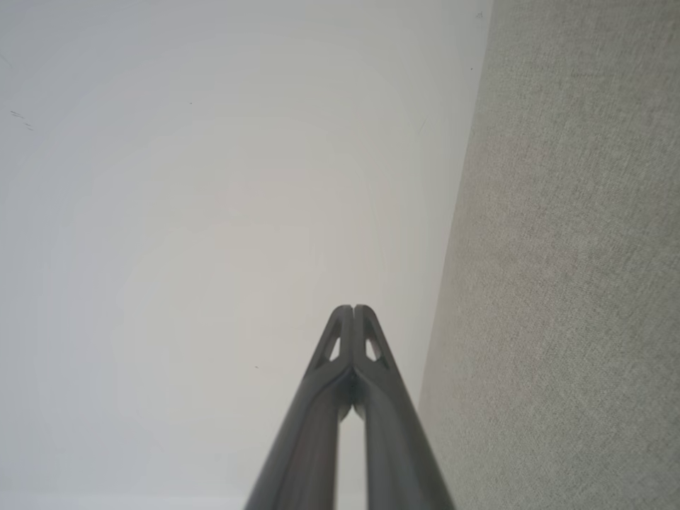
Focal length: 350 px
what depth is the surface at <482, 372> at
29.2 centimeters

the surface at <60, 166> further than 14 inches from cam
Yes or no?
yes

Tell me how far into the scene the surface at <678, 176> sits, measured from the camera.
12.1 centimeters

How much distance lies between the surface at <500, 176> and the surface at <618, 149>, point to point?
11.7 centimeters

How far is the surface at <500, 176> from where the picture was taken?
26.4 centimeters

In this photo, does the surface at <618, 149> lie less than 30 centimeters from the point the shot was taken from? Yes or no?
yes

